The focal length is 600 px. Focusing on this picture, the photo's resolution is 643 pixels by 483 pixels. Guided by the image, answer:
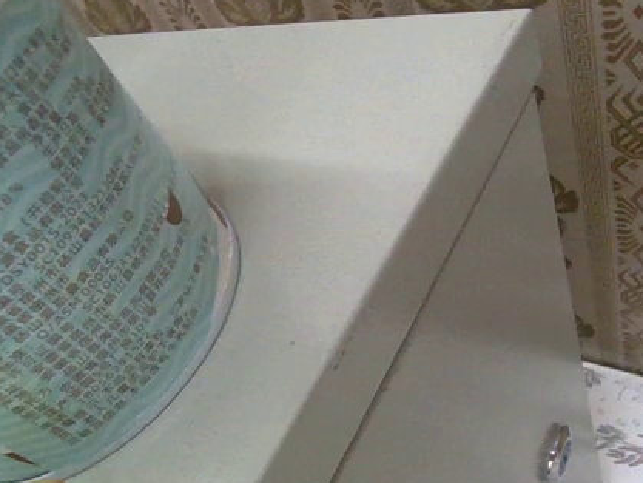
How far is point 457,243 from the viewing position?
0.439 feet

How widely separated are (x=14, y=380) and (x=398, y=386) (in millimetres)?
69

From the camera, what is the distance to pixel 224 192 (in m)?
0.145

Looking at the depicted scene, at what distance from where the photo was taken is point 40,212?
0.086 meters

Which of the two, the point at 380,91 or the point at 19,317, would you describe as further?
the point at 380,91

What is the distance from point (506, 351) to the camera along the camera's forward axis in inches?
6.80

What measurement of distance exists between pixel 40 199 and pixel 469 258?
0.092 metres

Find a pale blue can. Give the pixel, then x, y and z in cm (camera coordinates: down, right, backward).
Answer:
[45,249], at (0.1, -3.9, -8.8)

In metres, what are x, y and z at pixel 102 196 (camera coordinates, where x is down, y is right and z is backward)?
(-0.007, -0.033, -0.094)

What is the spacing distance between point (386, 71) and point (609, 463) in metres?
0.354

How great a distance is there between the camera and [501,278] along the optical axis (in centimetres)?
16.0

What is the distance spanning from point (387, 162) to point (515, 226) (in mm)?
54

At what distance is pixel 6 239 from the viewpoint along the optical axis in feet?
0.275

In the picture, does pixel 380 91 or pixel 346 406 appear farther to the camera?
pixel 380 91

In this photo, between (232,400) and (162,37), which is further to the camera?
(162,37)

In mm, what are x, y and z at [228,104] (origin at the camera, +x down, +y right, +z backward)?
(-38, -25, -173)

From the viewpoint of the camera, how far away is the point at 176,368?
0.354 feet

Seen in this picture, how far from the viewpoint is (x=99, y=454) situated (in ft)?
0.344
